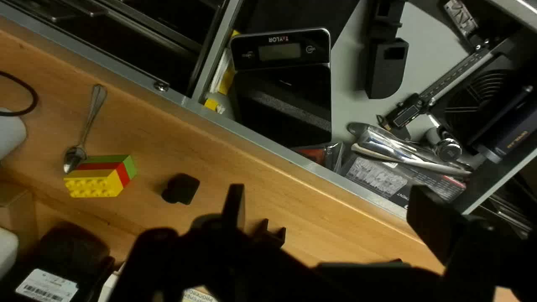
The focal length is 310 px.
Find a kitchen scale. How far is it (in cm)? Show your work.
Position in the image: (282, 88)
Edges: (232, 88), (330, 87)
Apparent span = √((330 − 232)² + (88 − 87)²) = 98 px
Actual span ≈ 15.5 cm
Depth = focal length × actual span / apparent span = 310 × 15.5 / 98 = 49.0 cm
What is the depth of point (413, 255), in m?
0.48
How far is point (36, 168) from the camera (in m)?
0.47
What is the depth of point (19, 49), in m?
0.38
